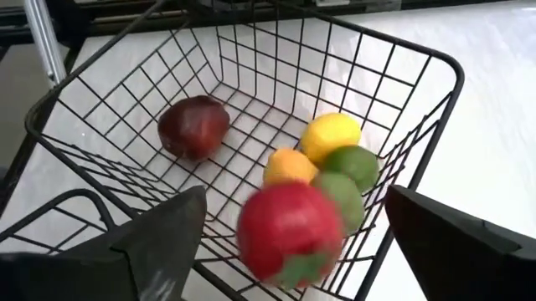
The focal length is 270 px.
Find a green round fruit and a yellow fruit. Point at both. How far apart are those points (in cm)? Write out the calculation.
Green round fruit: at (350, 160), depth ≈ 23.2 cm
Yellow fruit: at (332, 132), depth ≈ 25.1 cm
Offset across the image ≈ 2.8 cm
Depth offset = 25.1 - 23.2 = 1.9 cm
Distance = √(offset across the image² + depth offset²) = √(2.8² + 1.9²) = 3.4 cm
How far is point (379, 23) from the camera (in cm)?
39.7
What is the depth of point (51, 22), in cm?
39.1
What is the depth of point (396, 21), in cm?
39.6
